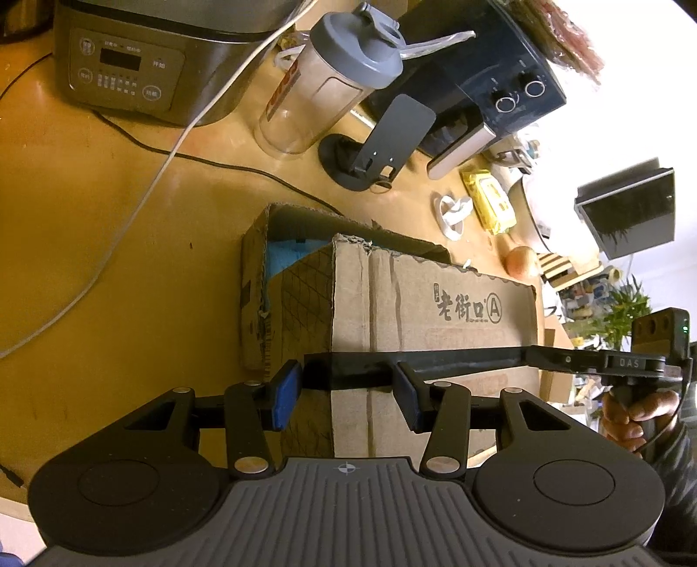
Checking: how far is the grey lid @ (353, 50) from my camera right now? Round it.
20 cm
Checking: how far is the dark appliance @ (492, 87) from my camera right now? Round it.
35 cm
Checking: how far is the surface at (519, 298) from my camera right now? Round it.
25 cm
